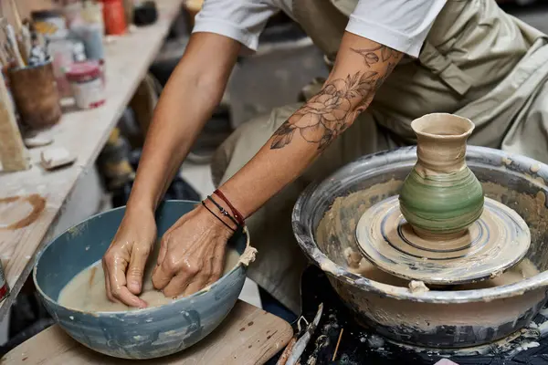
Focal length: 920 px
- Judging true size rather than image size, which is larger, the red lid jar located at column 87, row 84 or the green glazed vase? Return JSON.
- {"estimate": "green glazed vase"}
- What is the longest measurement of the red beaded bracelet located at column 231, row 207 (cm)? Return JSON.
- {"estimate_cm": 6.0}
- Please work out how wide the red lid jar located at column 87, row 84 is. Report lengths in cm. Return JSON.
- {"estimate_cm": 6.1}
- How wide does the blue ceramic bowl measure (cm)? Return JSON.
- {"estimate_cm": 24.3}
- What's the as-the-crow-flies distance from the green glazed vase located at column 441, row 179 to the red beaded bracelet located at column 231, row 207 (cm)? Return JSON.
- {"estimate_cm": 27.8}
